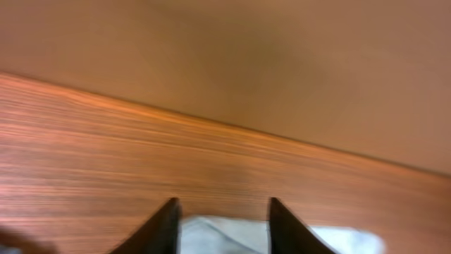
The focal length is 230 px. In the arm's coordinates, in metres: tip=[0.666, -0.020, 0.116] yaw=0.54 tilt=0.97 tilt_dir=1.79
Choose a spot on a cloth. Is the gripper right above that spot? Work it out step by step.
Cloth: at (213, 235)
Where the gripper would land: (164, 222)
Gap right in the picture ≈ 0.045 m
Gap up in the picture ≈ -0.010 m
Picture right, in the arm's axes = (cos(yaw), sin(yaw)) = (cos(0.54), sin(0.54)) = (0.858, 0.514)
Picture up, in the arm's axes = (-sin(yaw), cos(yaw)) = (-0.514, 0.858)
Move = gap right × picture right + gap up × picture up = 0.045 × (0.858, 0.514) + (-0.010) × (-0.514, 0.858) = (0.044, 0.015) m
New position = tip + move = (0.666, -0.020) + (0.044, 0.015) = (0.710, -0.005) m
Distance to move = √(0.044² + 0.015²) = 0.046 m
Lined up (within 0.02 m)? 0.046 ≥ 0.02, so no
